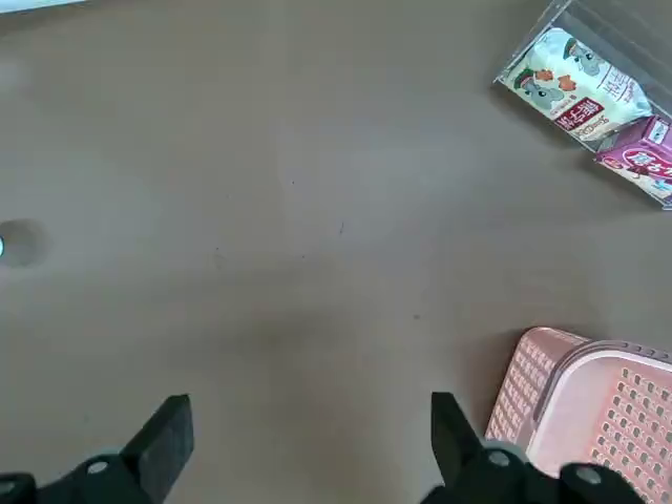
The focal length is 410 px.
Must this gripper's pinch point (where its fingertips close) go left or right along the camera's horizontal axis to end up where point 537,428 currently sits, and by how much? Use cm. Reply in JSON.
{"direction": "right", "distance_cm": 24.4}

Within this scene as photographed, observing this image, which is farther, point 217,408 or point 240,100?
point 217,408

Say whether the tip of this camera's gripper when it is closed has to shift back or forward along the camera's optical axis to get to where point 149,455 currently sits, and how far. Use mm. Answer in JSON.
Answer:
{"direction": "back", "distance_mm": 48}

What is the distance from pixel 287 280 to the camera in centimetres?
62.7

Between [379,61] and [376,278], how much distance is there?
1.049ft

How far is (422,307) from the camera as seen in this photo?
2.044 feet

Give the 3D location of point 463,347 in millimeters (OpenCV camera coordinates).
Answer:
(195, 144, 627)

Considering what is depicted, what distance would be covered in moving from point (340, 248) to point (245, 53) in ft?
1.053

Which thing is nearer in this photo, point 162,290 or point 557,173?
point 557,173

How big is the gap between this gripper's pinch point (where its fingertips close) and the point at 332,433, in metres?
0.546

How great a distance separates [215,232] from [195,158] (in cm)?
11.6

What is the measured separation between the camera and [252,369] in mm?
644

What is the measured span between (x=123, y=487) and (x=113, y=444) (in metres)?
0.713

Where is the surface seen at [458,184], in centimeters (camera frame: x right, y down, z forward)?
(17.9, -10.3, 60.3)

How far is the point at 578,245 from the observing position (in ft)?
1.983

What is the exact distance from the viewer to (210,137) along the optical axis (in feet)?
2.000

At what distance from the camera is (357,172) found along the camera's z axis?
60.7cm

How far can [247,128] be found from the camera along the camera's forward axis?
606mm

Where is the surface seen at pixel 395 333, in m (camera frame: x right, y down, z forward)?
(0.090, 0.123, 0.629)

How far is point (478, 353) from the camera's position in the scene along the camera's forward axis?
2.059 ft

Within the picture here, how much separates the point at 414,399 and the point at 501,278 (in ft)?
0.760

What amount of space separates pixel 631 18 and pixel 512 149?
7.63 inches

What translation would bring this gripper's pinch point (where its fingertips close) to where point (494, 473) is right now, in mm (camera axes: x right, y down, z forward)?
(44, -5, -64)

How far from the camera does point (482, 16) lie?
0.578 metres
